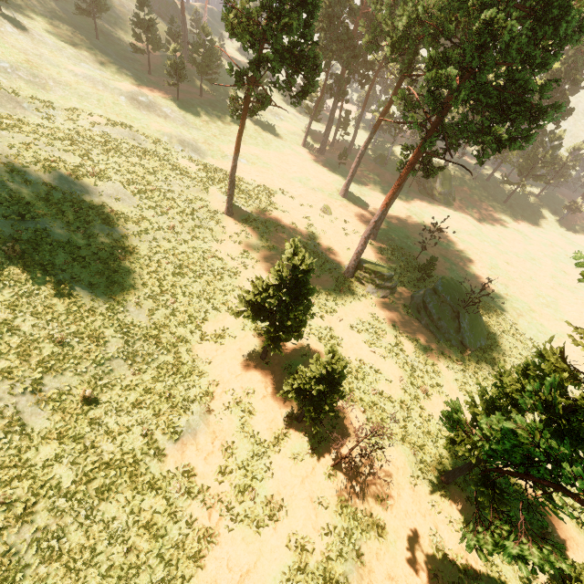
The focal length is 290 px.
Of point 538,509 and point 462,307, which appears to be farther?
point 462,307

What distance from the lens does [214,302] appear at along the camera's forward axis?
22.0m

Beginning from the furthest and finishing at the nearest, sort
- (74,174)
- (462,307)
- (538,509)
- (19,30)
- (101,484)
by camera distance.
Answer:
1. (19,30)
2. (462,307)
3. (74,174)
4. (538,509)
5. (101,484)

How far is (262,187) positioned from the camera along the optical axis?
36656mm

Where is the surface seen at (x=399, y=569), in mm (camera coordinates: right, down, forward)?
(4667, 12095, 12711)

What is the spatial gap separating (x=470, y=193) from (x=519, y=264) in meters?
21.6

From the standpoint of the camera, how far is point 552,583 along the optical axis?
13.6m

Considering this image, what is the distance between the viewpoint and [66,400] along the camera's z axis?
1359cm

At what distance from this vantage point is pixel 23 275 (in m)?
15.9

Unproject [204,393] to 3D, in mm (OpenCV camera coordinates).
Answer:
(-4882, 5700, 16359)

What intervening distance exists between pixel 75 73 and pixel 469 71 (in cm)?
3905

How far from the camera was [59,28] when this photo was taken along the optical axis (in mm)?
38344

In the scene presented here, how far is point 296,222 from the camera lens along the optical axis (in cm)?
3400

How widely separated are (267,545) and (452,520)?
388 inches

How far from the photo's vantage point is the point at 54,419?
42.5 feet

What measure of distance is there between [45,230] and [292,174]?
30.7 m

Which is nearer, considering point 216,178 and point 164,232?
point 164,232

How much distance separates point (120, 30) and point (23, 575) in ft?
231

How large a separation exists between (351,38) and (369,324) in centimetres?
4053

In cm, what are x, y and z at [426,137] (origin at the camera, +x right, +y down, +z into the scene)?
(1013, -1164, 2198)

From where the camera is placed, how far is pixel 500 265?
4131 cm

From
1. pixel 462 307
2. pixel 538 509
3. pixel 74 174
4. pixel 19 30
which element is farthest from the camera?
pixel 19 30

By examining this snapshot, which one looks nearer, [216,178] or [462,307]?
[462,307]
